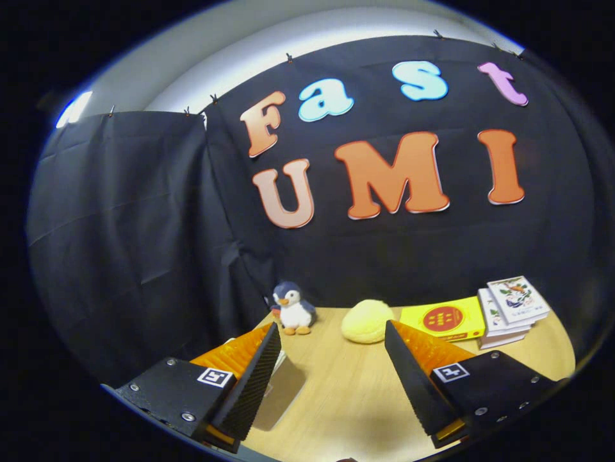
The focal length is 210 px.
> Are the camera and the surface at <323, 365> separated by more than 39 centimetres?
yep
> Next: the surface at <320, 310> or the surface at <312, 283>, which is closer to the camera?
the surface at <320, 310>
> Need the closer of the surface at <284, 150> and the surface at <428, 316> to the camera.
the surface at <428, 316>
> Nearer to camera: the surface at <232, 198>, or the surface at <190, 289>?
the surface at <190, 289>
